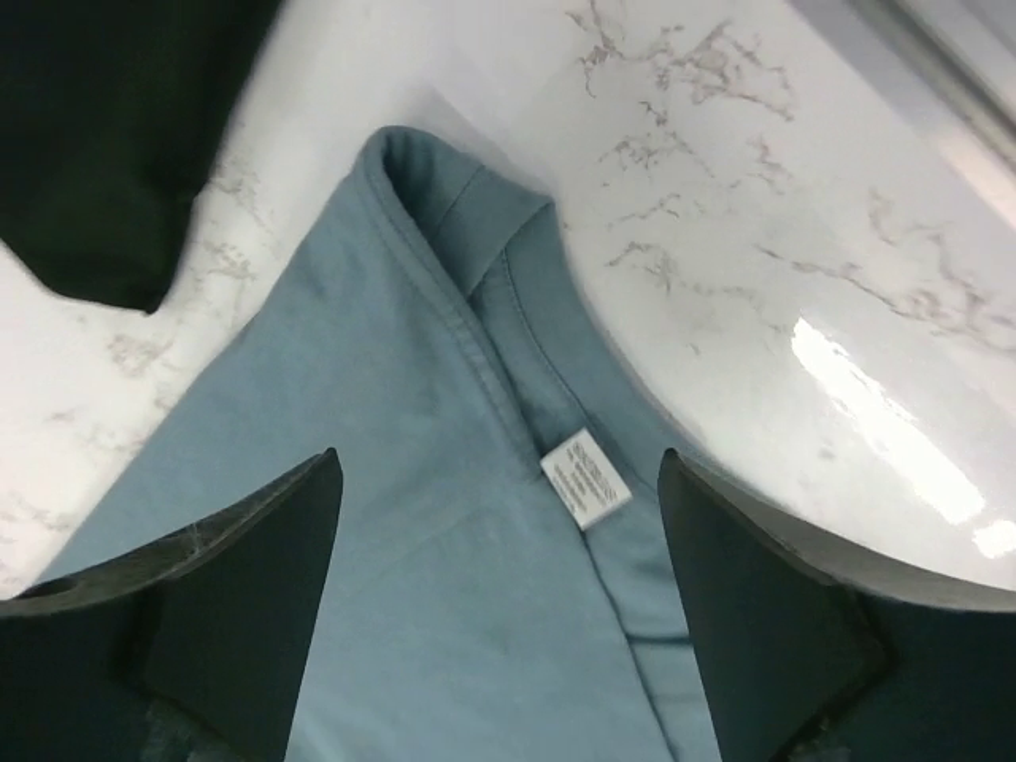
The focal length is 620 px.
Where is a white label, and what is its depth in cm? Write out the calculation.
Location: (580, 472)
Edge pixels: (562, 445), (608, 513)
Apparent span = sqrt((608 - 562)^2 + (513 - 445)^2) = 82 px
Real span: about 2.7 cm
Depth = focal length * real span / apparent span = 620 * 2.7 / 82 = 20.4 cm
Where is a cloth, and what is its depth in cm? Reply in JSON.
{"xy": [424, 342], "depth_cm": 20.6}
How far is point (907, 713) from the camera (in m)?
0.061
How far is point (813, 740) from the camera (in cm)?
7.7
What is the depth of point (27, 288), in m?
0.259
